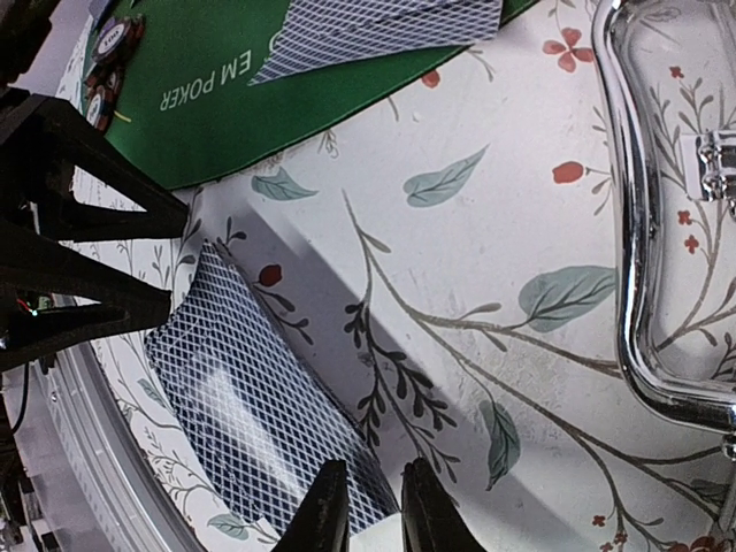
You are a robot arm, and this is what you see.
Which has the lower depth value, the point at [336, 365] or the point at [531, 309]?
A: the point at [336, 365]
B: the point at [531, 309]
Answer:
B
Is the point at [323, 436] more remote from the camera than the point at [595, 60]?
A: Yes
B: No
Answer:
A
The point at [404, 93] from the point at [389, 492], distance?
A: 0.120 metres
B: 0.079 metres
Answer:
A
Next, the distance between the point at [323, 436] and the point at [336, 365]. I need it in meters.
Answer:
0.023 metres
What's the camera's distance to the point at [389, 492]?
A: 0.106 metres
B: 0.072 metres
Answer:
A
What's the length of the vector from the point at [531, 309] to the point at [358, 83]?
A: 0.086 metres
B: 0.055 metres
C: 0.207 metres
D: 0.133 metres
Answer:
A
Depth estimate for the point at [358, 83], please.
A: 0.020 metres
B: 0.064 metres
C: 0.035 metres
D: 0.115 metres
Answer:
D
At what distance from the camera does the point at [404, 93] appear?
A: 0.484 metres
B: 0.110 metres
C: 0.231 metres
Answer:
B
